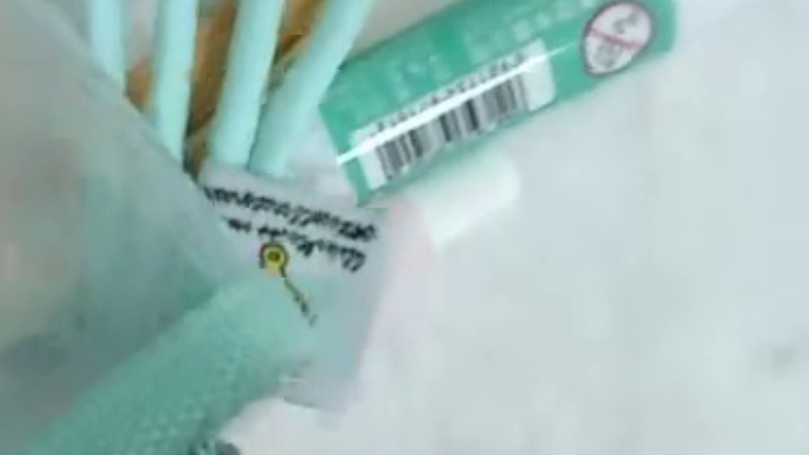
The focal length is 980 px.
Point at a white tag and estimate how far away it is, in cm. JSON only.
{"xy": [306, 252], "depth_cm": 15.2}
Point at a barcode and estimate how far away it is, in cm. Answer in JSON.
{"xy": [447, 120], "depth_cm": 15.3}
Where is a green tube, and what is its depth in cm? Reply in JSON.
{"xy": [508, 53], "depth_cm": 15.1}
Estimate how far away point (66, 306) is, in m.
0.152
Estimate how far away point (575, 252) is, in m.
0.168
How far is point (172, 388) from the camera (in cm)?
12.1
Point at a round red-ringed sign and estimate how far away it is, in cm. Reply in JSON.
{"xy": [619, 31], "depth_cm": 15.2}
